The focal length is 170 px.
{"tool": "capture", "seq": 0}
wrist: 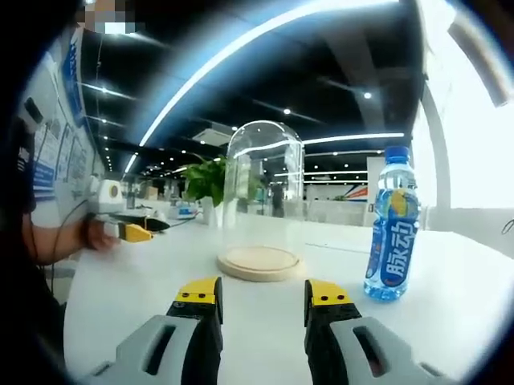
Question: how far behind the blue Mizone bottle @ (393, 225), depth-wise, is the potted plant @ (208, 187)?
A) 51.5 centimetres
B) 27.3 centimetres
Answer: A)

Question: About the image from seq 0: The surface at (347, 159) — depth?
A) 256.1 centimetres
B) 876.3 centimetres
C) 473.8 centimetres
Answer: C)

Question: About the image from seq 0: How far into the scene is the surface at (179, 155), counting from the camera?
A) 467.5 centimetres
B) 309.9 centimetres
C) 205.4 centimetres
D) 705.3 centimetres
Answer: A)

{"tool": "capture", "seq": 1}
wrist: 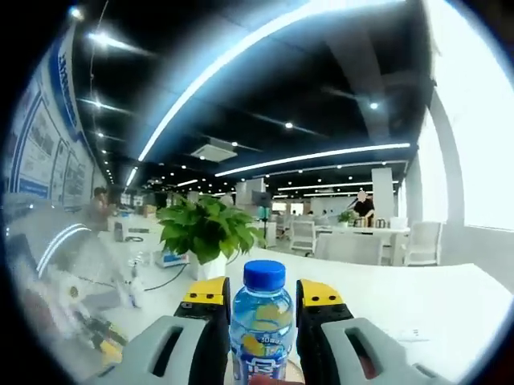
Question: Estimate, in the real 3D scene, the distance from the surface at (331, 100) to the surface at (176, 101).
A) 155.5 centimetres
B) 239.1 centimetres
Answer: B)

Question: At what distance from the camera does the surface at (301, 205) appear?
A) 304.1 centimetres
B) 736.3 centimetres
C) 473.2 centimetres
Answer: C)

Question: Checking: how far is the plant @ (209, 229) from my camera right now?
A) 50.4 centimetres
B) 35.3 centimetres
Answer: A)

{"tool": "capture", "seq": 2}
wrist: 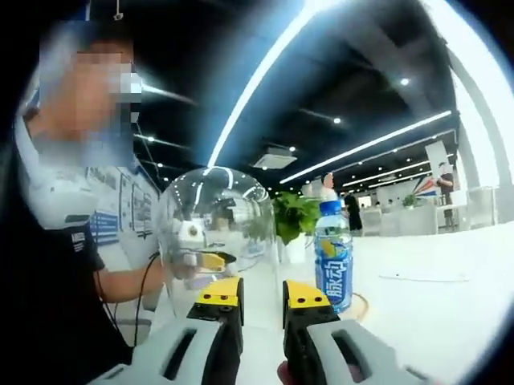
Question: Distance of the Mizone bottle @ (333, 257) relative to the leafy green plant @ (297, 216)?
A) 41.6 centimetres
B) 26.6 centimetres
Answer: A)

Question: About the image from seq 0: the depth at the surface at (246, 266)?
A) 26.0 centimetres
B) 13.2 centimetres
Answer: A)

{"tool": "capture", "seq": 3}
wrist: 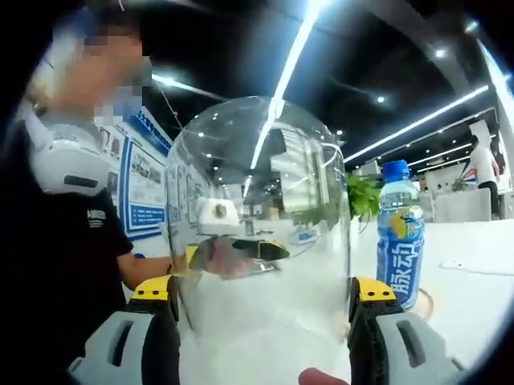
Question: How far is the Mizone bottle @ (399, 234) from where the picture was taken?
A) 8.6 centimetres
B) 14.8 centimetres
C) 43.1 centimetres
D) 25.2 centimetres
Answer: B)

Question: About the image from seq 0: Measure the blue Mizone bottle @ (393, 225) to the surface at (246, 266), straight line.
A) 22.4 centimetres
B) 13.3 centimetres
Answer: A)

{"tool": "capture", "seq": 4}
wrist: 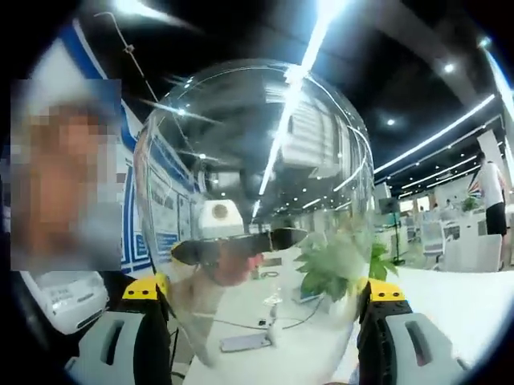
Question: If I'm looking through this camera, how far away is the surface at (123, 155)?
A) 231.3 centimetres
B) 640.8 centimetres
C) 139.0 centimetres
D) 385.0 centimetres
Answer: C)

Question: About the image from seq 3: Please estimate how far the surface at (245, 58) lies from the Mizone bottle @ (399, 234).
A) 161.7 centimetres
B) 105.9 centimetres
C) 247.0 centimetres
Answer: C)

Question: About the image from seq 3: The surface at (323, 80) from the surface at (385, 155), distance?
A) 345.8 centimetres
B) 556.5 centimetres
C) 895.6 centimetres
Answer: A)

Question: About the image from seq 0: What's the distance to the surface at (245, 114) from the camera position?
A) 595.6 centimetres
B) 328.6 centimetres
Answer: B)

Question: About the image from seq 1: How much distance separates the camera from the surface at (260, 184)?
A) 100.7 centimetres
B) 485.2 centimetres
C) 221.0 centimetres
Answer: B)

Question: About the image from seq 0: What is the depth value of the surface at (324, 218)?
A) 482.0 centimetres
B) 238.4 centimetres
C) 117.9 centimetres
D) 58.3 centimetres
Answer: C)

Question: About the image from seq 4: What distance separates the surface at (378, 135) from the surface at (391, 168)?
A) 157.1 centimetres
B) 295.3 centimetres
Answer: A)

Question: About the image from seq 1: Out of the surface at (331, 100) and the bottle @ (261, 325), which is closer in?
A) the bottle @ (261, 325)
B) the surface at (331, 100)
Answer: A)

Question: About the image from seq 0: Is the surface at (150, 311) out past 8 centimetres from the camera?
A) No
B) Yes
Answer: B)

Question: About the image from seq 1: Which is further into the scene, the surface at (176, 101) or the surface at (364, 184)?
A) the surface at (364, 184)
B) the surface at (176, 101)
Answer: A)

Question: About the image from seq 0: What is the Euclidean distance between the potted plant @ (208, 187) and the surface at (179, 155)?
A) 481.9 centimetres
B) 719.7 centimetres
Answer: A)

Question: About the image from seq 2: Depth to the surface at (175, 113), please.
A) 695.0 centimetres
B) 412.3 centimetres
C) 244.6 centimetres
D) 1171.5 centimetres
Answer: C)

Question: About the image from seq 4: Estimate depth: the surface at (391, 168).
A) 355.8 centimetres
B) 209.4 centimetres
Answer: A)

